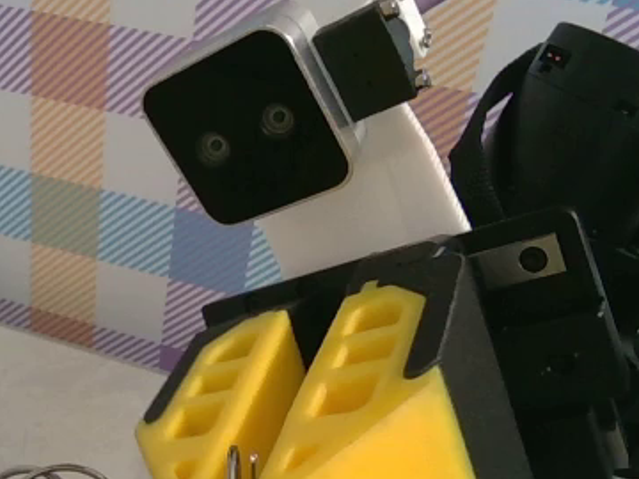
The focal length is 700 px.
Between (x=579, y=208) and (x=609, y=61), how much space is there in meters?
0.04

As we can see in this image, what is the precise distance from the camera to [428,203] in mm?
180

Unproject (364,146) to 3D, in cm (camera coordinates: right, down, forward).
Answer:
(1.1, -2.3, 17.3)

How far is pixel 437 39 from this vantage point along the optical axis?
0.63 meters

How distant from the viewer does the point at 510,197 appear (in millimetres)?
227

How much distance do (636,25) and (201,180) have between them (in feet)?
1.77

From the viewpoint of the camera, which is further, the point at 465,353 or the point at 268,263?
the point at 268,263

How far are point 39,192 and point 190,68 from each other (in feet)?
2.19

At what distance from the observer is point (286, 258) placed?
0.626 feet

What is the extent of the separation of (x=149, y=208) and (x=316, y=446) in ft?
2.19

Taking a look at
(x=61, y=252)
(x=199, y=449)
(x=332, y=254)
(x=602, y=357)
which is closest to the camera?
(x=199, y=449)

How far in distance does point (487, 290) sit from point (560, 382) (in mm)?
25

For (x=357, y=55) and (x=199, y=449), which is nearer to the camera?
(x=199, y=449)

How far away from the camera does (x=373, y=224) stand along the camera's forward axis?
0.18m

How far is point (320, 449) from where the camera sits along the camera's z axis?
4.08 inches

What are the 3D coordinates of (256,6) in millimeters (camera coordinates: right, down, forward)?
(-59, -215, 648)

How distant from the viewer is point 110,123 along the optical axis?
2.351 ft

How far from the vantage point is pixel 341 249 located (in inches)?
7.40

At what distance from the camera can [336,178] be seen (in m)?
0.17

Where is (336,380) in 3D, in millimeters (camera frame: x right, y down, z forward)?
(3, 24, 121)

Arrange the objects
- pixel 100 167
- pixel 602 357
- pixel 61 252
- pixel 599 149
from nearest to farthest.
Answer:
pixel 602 357
pixel 599 149
pixel 100 167
pixel 61 252

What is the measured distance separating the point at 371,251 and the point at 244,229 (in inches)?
21.84
